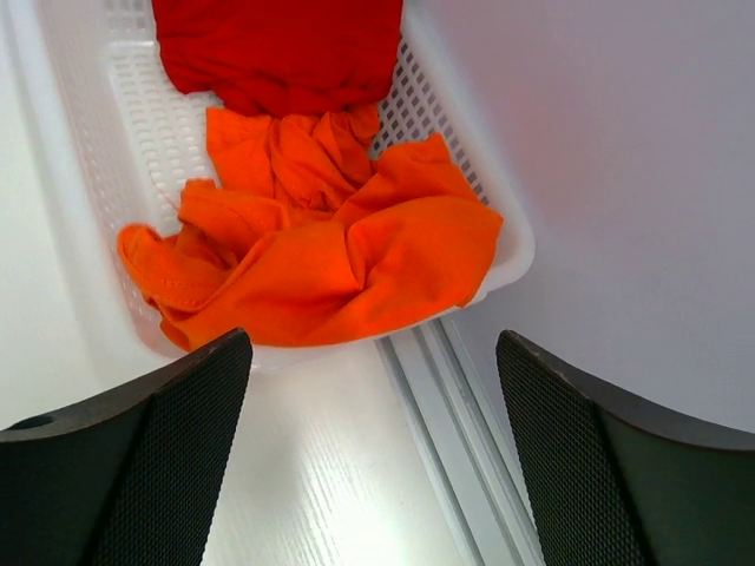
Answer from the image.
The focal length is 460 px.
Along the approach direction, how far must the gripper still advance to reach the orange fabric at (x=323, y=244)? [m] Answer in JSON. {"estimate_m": 0.094}
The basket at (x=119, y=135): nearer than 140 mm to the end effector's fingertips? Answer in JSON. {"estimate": false}
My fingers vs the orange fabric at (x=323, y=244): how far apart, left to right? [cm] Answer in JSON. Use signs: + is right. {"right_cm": -2.8}
